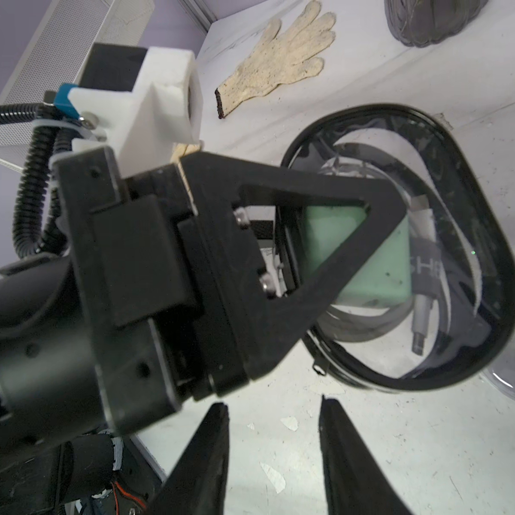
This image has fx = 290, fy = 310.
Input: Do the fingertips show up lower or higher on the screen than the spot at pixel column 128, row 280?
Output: Lower.
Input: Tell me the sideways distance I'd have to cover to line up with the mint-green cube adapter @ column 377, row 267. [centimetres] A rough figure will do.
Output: Right: 4 centimetres.
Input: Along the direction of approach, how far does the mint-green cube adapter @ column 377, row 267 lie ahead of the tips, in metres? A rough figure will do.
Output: 0.03 metres.
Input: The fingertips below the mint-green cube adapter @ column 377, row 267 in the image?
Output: Yes.
